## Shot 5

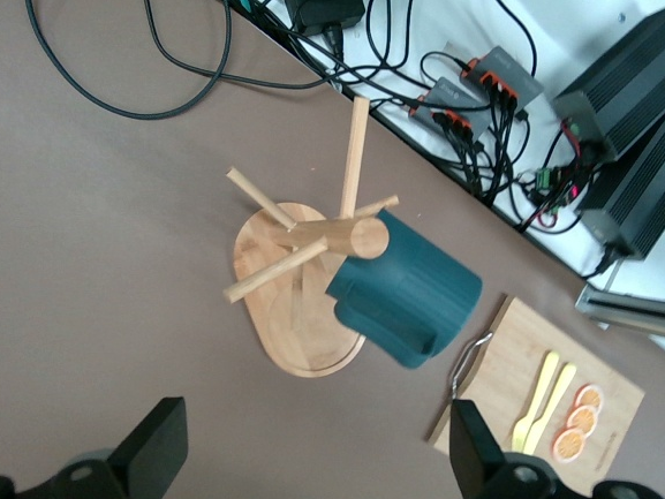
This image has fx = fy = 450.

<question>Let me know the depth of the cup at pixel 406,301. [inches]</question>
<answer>12.4 inches, roughly.</answer>
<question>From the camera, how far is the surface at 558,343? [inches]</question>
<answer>About 25.9 inches from the camera.</answer>
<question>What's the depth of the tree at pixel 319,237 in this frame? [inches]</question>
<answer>Maybe 12.5 inches.</answer>
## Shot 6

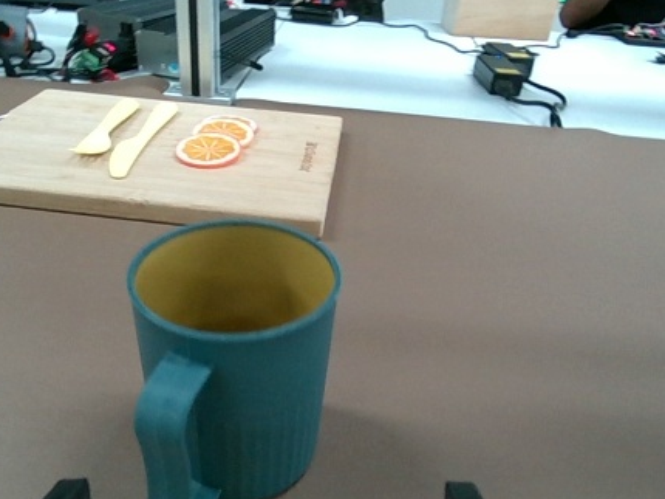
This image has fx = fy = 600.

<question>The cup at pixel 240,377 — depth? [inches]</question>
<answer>The camera is 8.2 inches from the cup at pixel 240,377.</answer>
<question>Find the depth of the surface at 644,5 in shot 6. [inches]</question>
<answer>Depth: 56.4 inches.</answer>
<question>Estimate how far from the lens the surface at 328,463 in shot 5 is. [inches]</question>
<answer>22.4 inches.</answer>
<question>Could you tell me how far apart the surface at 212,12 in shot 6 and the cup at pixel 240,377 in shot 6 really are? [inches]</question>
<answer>The distance is about 21.7 inches.</answer>
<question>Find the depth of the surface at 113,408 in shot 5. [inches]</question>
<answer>It's 19.3 inches away.</answer>
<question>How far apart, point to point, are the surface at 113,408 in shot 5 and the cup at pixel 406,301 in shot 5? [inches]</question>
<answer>About 14.4 inches, straight-line.</answer>
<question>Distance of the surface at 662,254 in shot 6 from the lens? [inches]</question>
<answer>It's 18.8 inches away.</answer>
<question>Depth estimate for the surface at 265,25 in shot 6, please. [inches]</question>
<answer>36.4 inches or so.</answer>
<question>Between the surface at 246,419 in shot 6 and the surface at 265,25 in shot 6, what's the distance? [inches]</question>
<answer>Looks like 32.1 inches.</answer>
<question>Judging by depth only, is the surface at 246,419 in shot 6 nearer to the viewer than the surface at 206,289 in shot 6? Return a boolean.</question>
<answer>true</answer>
